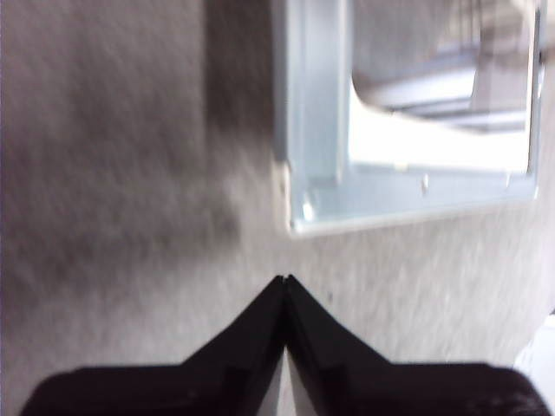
Q1. quick q: the surface at (51, 165) farther from cam than the surface at (186, 143)?
A1. nope

Q2. Tell me the distance from the camera to the surface at (246, 74).
A2. around 15 centimetres

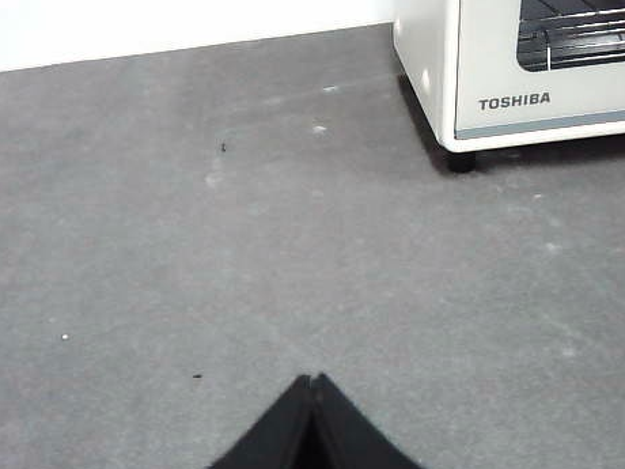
Q3. quick q: the surface at (447, 363) farther from cam than the surface at (375, 98)?
A3. nope

Q4. Tell me the distance from the camera to the surface at (449, 148).
A4. around 38 centimetres

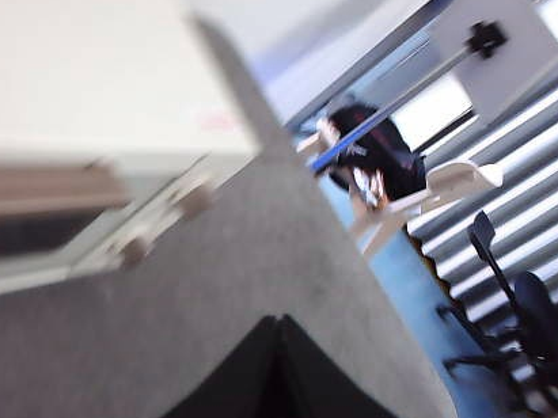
Q5. quick q: the surface at (247, 401) farther from cam than the surface at (490, 106)?
A5. nope

Q6. Tell me the distance from the camera to the surface at (59, 224).
A6. around 40 centimetres

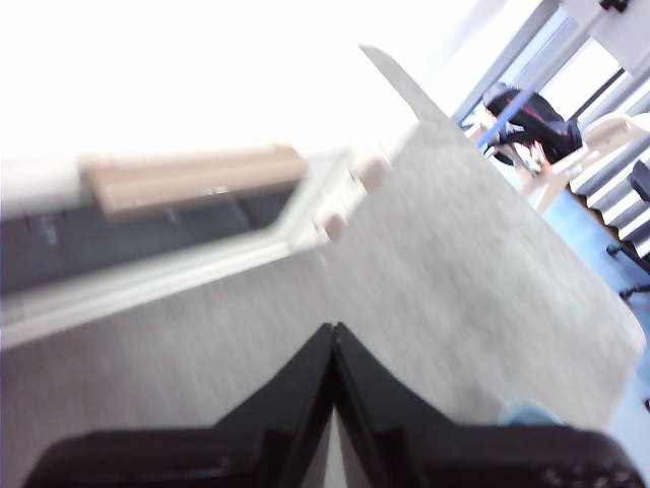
Q7. quick q: the surface at (465, 358) farther from cam than the surface at (319, 389)?
A7. yep

Q8. Tell me the distance from the camera to the surface at (567, 48).
A8. around 117 centimetres

